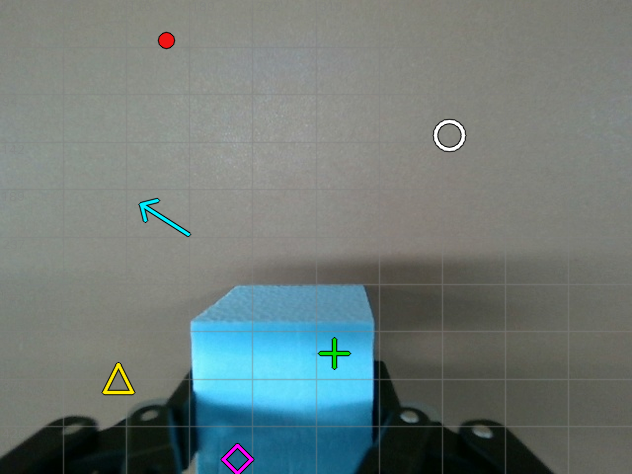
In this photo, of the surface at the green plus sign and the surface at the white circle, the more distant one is the surface at the white circle.
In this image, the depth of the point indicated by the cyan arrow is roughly 179 mm.
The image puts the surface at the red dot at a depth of 173 mm.
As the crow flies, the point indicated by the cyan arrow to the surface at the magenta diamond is 119 mm.
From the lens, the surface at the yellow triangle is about 186 mm away.
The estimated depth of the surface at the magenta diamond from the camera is 120 mm.
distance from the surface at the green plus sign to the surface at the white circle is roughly 111 mm
